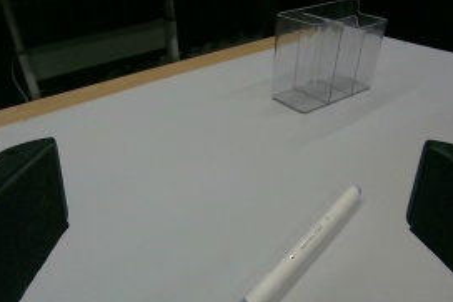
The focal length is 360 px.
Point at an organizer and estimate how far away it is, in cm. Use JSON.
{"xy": [328, 35], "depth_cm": 37.9}
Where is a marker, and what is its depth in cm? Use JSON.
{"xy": [267, 289], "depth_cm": 21.9}
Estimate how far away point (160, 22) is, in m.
1.912
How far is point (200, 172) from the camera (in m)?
0.337
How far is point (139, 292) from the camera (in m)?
0.233
